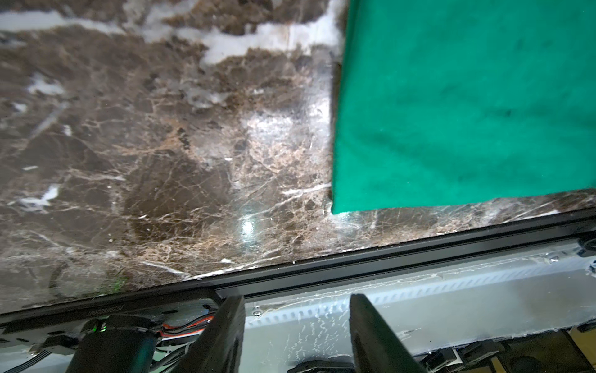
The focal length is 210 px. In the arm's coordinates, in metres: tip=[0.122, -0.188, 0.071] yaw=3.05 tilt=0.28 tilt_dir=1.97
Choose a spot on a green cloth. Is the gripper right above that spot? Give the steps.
Green cloth: pixel (466, 112)
Where the gripper would land: (283, 200)
Gap right in the picture ≈ 0.099 m
Gap up in the picture ≈ 0.056 m
Picture right, in the arm's axes = (cos(yaw), sin(yaw)) = (cos(3.05), sin(3.05)) = (-0.996, 0.091)
Picture up, in the arm's axes = (-sin(yaw), cos(yaw)) = (-0.091, -0.996)
Move = gap right * picture right + gap up * picture up = 0.099 * (-0.996, 0.091) + 0.056 * (-0.091, -0.996) = (-0.104, -0.047) m
New position = tip + move = (0.122, -0.188) + (-0.104, -0.047) = (0.018, -0.235) m
Length of the move = sqrt((-0.104)^2 + (-0.047)^2) = 0.114 m
Lined up (within 0.02 m)? 0.114 >= 0.02, so no
